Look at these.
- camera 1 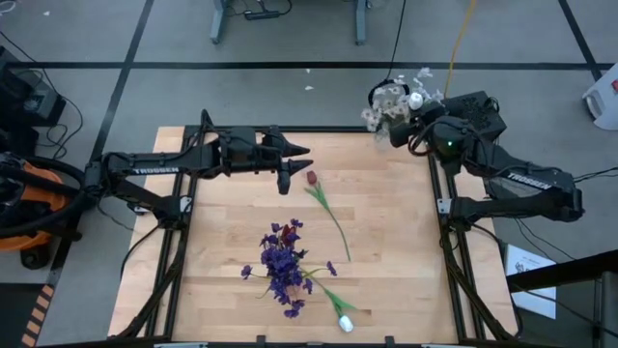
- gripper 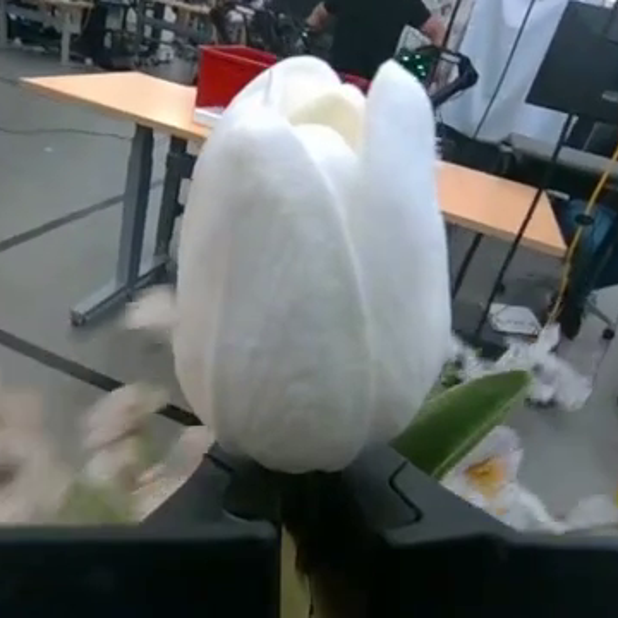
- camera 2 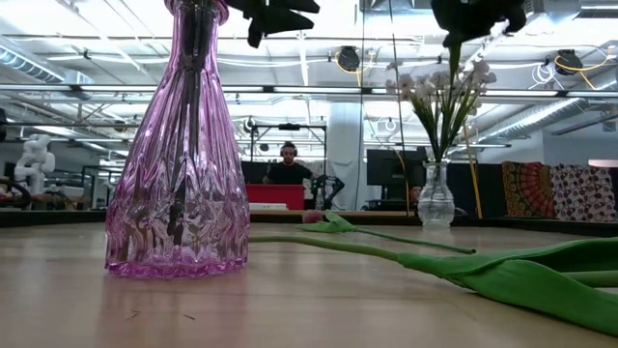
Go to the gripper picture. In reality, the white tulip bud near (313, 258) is 39 mm wide.
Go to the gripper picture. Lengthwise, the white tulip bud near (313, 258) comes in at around 64 mm.
